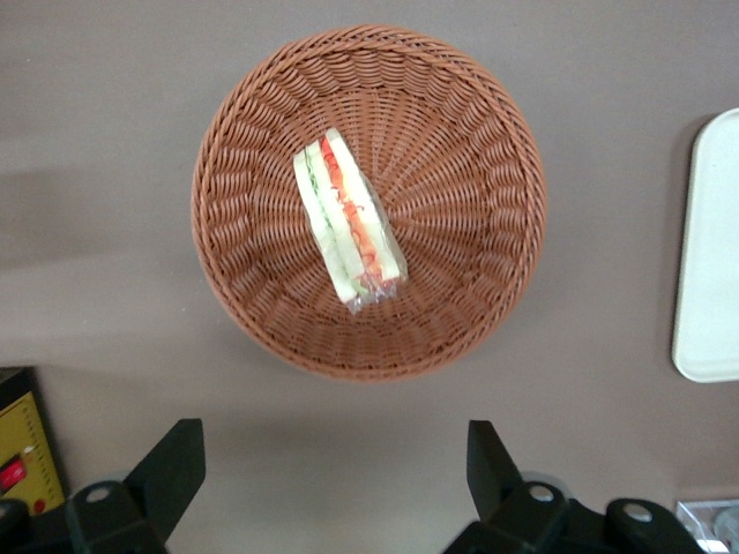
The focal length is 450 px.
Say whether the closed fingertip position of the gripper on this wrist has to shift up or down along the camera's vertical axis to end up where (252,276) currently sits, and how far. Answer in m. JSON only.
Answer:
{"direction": "up", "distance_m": 0.059}

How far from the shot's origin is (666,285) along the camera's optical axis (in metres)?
0.441

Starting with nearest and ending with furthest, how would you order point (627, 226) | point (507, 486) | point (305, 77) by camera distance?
point (507, 486) → point (305, 77) → point (627, 226)

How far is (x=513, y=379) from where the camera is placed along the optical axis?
47.0cm

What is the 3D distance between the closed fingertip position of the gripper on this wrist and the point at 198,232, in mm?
267

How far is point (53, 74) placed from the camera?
390 mm

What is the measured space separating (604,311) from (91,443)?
56.7 cm

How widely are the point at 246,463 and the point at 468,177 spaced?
0.387 metres

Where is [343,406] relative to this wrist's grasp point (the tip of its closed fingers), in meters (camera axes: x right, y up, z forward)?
(-0.019, -0.080, 0.317)

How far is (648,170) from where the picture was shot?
41.1cm

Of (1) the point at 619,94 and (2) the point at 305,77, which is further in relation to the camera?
(1) the point at 619,94

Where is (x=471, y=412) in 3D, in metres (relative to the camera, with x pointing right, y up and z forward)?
(0.107, -0.139, 0.481)

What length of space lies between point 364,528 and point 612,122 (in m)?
0.503

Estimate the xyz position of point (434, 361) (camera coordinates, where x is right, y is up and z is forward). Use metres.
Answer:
(0.056, -0.071, 0.404)

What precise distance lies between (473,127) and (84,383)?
1.537 ft

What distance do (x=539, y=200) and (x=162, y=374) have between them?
0.407 m

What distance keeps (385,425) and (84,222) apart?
36.4 cm

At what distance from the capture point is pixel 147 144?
40.6 cm

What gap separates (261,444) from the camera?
1.619 ft

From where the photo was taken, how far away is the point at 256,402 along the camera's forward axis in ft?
1.571

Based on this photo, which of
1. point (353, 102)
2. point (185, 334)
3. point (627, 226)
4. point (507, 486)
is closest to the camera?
point (507, 486)

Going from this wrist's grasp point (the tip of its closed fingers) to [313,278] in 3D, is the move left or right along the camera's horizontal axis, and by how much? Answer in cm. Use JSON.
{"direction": "left", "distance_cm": 4.4}

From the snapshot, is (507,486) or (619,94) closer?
(507,486)

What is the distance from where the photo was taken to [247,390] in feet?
1.558

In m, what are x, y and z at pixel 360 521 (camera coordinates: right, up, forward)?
(-0.014, -0.279, 0.521)

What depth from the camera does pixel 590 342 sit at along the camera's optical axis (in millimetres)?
458

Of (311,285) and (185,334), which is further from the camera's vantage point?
(185,334)
